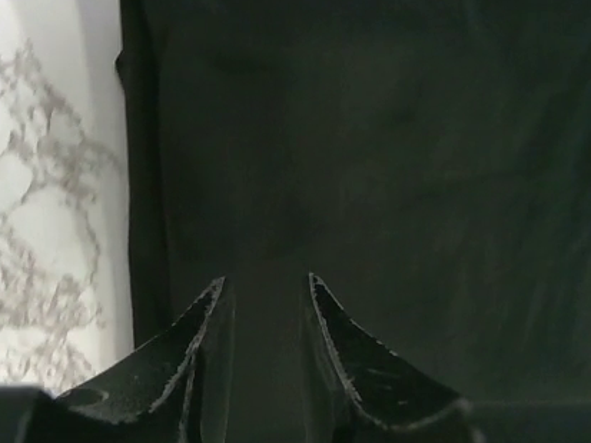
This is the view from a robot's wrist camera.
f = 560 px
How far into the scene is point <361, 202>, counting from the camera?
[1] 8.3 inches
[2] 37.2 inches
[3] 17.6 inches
[1] 8.3 inches
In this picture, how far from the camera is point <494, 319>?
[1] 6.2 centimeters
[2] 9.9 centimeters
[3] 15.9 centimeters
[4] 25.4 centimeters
[4] 25.4 centimeters
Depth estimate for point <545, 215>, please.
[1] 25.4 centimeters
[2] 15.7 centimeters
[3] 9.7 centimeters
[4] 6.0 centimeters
[1] 25.4 centimeters
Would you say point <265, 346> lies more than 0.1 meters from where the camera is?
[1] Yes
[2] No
[1] Yes
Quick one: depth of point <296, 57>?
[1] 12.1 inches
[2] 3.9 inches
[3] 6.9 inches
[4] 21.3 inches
[3] 6.9 inches
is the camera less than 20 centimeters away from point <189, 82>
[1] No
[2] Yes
[2] Yes
